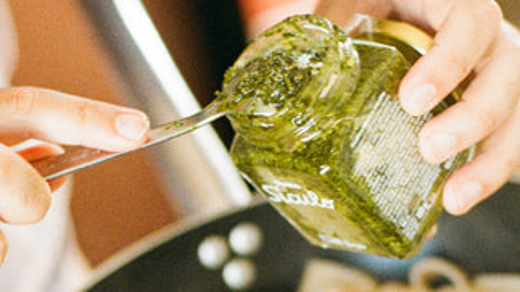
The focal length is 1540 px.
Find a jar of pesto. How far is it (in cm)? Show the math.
Position in the image: (345, 139)
Opposite edges: (313, 16), (377, 252)
Apparent size = √((377 − 313)² + (252 − 16)²) = 245 px
True size ≈ 8.2 cm
Distance = focal length × true size / apparent size = 1540 × 8.2 / 245 = 51.5 cm
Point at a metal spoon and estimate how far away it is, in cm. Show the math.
Position in the image: (247, 89)
Opposite edges: (44, 176), (350, 44)
Apparent size = √((350 − 44)² + (176 − 44)²) = 333 px
True size ≈ 11.0 cm
Distance = focal length × true size / apparent size = 1540 × 11.0 / 333 = 50.9 cm
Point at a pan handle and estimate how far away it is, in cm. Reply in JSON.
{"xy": [145, 71], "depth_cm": 74.9}
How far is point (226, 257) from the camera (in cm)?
70.9
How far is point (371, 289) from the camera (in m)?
0.705
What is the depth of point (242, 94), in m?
0.508
